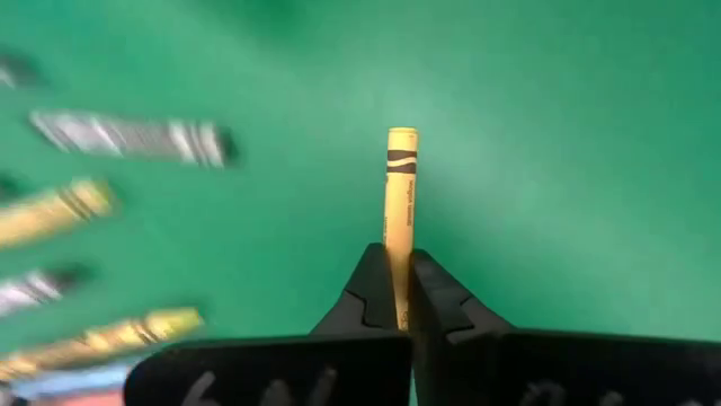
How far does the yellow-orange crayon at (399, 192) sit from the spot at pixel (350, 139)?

About 47 mm apart.

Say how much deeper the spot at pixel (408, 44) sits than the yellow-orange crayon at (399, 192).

38 mm.

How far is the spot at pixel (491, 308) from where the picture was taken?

Its depth is about 126 mm.

